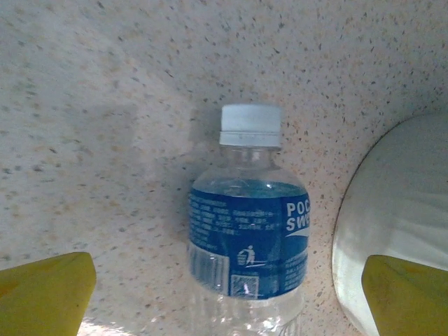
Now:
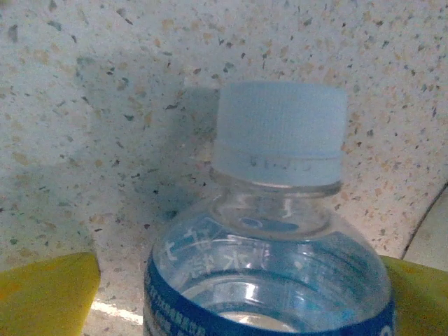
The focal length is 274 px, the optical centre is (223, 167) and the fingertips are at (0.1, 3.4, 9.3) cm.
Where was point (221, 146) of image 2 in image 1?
[224, 133]
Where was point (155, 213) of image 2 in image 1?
[183, 181]
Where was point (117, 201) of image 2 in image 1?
[162, 174]
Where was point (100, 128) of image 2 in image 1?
[155, 131]
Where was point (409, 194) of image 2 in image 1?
[336, 171]
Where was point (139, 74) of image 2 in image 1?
[175, 102]
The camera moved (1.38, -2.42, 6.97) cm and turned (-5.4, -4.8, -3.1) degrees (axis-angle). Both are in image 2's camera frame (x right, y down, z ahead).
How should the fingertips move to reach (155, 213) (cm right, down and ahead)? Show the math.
Match in image 1: (183, 181)
Lens distortion: small
Without the rotation = (183, 181) rotated by (5.4, 4.8, 3.1) degrees = (206, 154)
Disparity in y = 154 − 213 = -59 px
Pixels from centre = 154 − 167 = -13 px
Depth = (focal length × move down − pixels from centre × move ahead) ÷ disparity = (274 × (-2.42) − (-13) × 6.97) ÷ (-59) = (-663.08 − (-90.61)) ÷ (-59) = -572.47 ÷ (-59) = 9.7 cm
Right of the camera = (x − centre x) × depth ÷ focal length = (155 − 223) × 9.7 ÷ 274 = -2.4 cm
Down from the camera = (y − centre y) × depth ÷ focal length = (213 − 167) × 9.7 ÷ 274 = 1.6 cm
From the fingertips = (right, down, depth) − fingertips = (-2.4, 1.6, 9.7) − (0.1, 3.4, 9.3) = (-2.5, -1.8, 0.4) cm
Between the fingers? maybe
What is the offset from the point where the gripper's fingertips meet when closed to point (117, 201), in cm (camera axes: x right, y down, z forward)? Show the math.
Match in image 1: (162, 174)
Lens distortion: small
Without the rotation = (162, 174) rotated by (5.4, 4.8, 3.1) degrees = (186, 146)
Disparity in x = 186 − 117 = 69 px
Pixels from centre = 186 − 223 = -37 px
Depth = (focal length × move right − pixels from centre × move ahead) ÷ disparity = (274 × 1.38 − (-37) × 6.97) ÷ 69 = (378.12 − (-257.89)) ÷ 69 = 636.01 ÷ 69 = 9.2 cm
Right of the camera = (x − centre x) × depth ÷ focal length = (117 − 223) × 9.2 ÷ 274 = -3.6 cm
Down from the camera = (y − centre y) × depth ÷ focal length = (201 − 167) × 9.2 ÷ 274 = 1.1 cm
From the fingertips = (right, down, depth) − fingertips = (-3.6, 1.1, 9.2) − (0.1, 3.4, 9.3) = (-3.7, -2.3, -0.1) cm
Between the fingers? no
